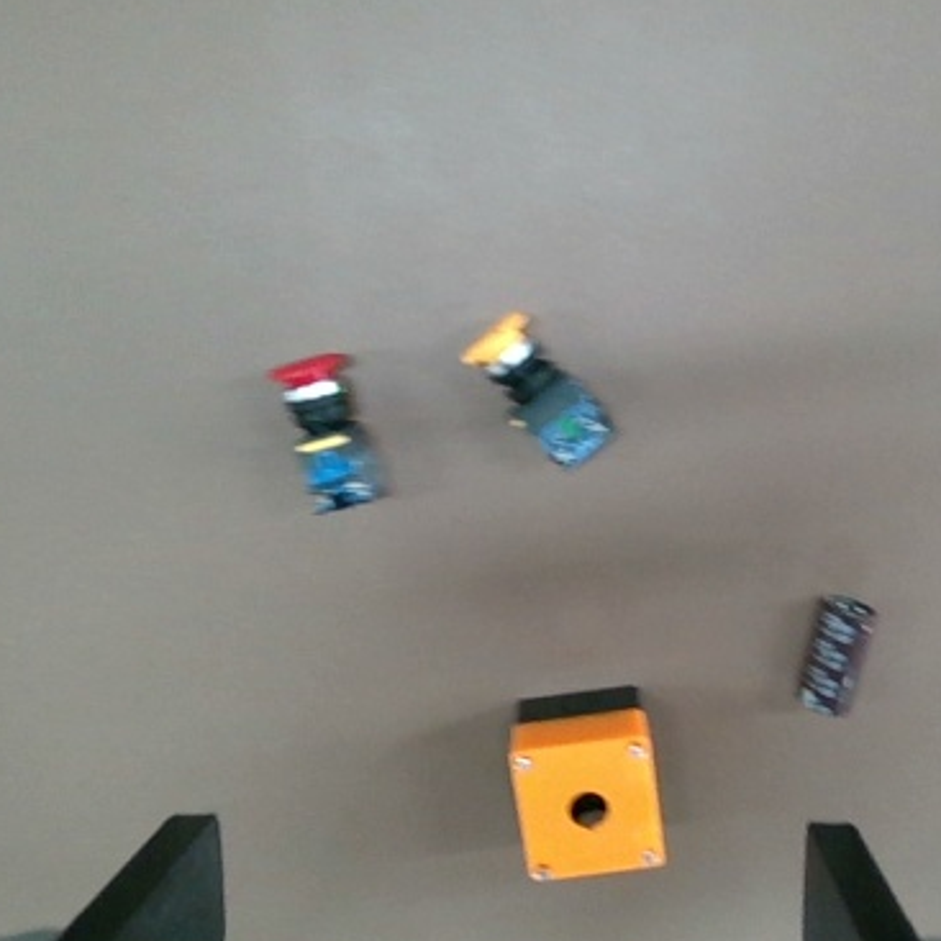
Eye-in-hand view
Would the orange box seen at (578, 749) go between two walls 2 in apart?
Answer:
no
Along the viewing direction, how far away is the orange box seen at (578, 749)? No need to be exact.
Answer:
approx. 52 cm
